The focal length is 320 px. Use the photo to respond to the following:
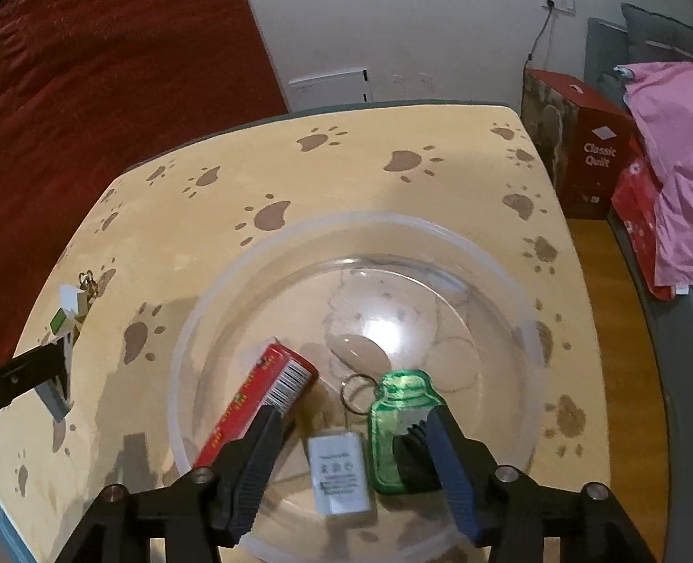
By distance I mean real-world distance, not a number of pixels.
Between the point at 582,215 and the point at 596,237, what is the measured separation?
114mm

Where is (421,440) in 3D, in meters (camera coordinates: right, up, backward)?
(0.035, -0.074, -0.136)

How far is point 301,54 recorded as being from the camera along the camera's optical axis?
1.334 metres

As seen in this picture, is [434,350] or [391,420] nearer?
[391,420]

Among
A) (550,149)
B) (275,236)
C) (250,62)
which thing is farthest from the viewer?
(250,62)

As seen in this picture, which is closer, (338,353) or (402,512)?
(402,512)

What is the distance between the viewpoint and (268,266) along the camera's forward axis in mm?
247

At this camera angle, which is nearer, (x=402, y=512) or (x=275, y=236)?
(x=402, y=512)

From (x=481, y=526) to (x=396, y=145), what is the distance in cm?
35.1

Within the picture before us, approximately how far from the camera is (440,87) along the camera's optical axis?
134.7 cm

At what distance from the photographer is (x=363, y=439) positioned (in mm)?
153

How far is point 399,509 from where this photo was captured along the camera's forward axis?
139 mm

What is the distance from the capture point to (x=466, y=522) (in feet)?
0.195

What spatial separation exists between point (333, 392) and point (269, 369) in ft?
0.161

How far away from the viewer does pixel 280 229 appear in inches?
11.37

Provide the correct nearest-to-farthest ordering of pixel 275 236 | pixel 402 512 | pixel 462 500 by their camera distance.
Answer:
pixel 462 500 < pixel 402 512 < pixel 275 236

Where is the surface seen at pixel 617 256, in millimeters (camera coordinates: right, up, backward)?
(1058, 146, -946)

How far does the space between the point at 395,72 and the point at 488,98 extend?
0.470 metres

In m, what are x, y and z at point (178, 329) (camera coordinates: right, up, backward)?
(-0.145, -0.037, -0.250)

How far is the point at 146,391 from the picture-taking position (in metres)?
0.220

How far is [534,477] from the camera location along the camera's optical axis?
131 millimetres

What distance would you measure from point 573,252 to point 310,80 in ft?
5.374

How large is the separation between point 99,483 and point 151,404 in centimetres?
9.8
